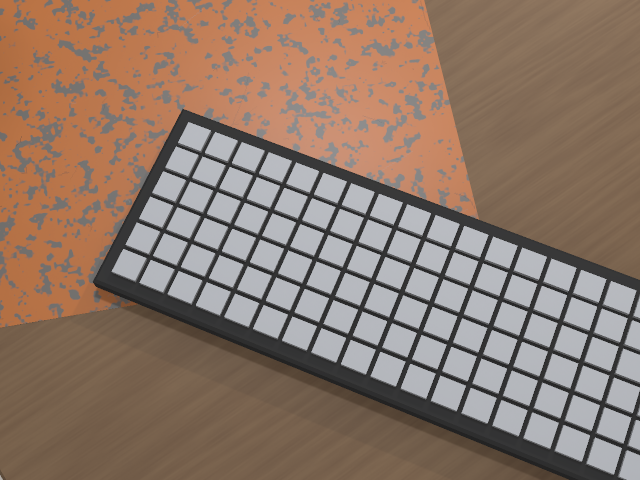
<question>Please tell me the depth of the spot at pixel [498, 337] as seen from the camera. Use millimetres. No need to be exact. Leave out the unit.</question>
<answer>601</answer>
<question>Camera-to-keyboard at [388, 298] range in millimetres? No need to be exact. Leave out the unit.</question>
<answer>610</answer>
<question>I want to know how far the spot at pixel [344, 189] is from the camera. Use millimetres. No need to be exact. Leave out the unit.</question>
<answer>639</answer>
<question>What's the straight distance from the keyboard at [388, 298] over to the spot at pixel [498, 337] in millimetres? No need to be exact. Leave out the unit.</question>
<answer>70</answer>
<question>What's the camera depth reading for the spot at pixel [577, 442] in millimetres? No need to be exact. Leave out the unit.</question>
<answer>579</answer>
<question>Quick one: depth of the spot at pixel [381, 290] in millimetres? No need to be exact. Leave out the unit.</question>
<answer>612</answer>
